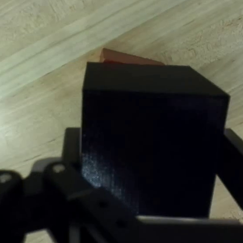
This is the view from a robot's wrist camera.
Okay, the black block located at (156,127) versus the red block located at (128,56): which one's closer to the camera? Return JSON.
Answer: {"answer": "black block"}
What is the distance between the camera and pixel (117,236) (cm)? Return JSON.
Answer: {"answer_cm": 8.0}
Give me the depth of pixel (170,93). Measure in cm. Return JSON.
Answer: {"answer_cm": 14.0}
From the camera's point of view, which is nearer: pixel (233,56) or pixel (31,185)? Return JSON.
Answer: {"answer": "pixel (31,185)"}
depth from camera for pixel (80,48)
Measure in cm. Return JSON.
Answer: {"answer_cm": 25.5}
Work out how far pixel (34,147) is from the camera's viewpoint. Measure in cm. Return JSON.
Answer: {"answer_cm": 28.3}
Not the pixel distance, the real one: how far is the black block located at (156,127) from pixel (233,56) (cm)? Return JSON.
Answer: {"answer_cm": 15.0}
